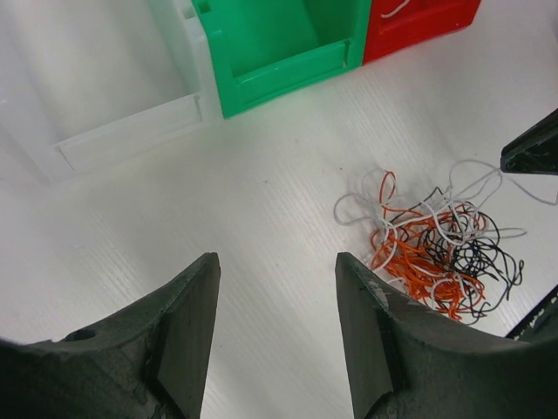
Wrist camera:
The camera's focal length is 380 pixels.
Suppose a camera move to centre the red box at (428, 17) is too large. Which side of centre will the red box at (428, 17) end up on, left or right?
left
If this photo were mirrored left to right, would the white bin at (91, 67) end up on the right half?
yes
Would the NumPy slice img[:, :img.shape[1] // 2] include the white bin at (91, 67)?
yes
